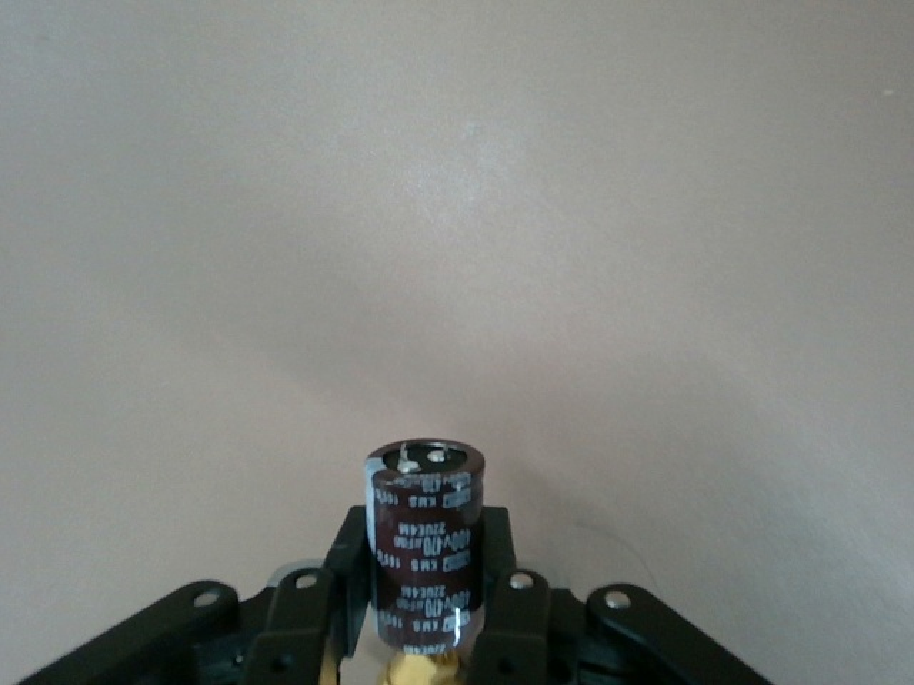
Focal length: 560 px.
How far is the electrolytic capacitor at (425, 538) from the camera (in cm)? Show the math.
Real size: about 5.3 cm
Edges: (425, 438), (425, 654)
Apparent size = 654 - 438 = 216 px
Depth = focal length * real size / apparent size = 560 * 5.3 / 216 = 13.7 cm
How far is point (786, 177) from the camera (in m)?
0.222
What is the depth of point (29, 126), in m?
0.278
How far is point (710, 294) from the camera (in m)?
0.229
